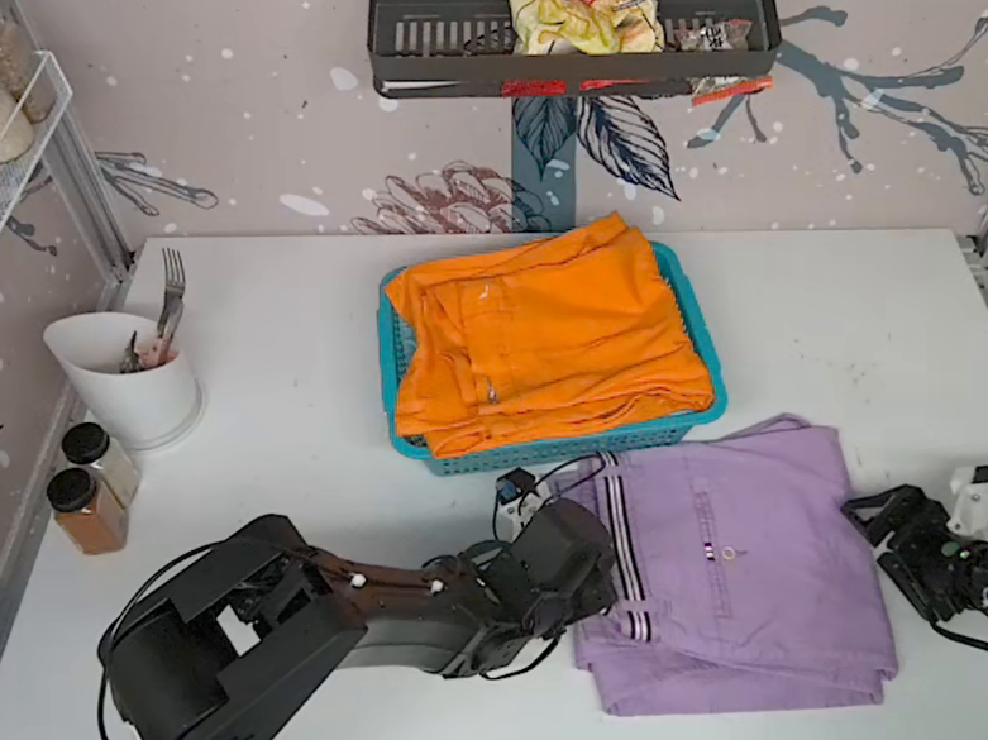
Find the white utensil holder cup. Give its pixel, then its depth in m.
(157, 406), 0.990 m
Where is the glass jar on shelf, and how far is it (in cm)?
(9, 57), 86.6 cm
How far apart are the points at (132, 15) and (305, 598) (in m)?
0.77
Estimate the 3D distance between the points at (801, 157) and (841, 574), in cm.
55.3
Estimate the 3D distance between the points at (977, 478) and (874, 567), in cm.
13.5
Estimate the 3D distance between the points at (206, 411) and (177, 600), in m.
0.59
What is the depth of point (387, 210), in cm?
124.1
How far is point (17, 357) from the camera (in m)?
1.05
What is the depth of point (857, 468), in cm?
100.9
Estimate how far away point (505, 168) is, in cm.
120.0
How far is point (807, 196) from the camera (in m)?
1.24
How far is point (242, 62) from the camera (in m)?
1.08
